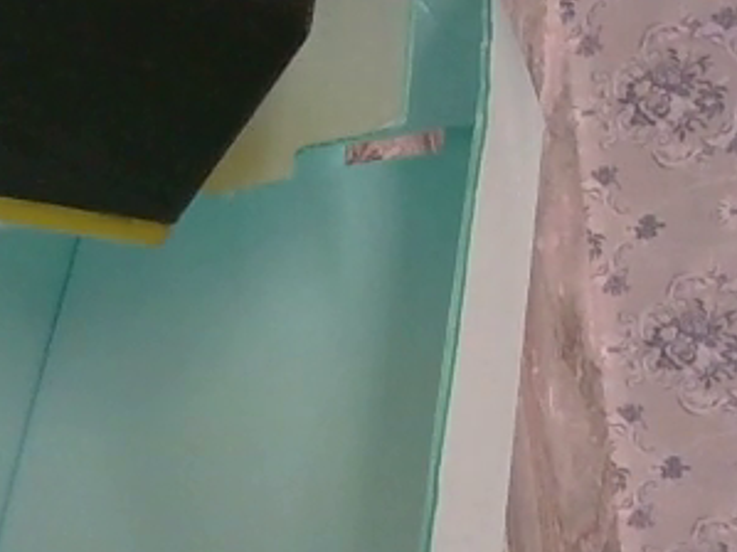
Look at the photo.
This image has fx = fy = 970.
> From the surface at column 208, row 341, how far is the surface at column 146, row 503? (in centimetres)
2.9
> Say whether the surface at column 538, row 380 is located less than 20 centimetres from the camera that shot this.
No
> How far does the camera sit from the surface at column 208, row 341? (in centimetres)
16.1
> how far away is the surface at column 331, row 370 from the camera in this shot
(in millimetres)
150
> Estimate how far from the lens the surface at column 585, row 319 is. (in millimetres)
419
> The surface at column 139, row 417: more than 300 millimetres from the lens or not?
No
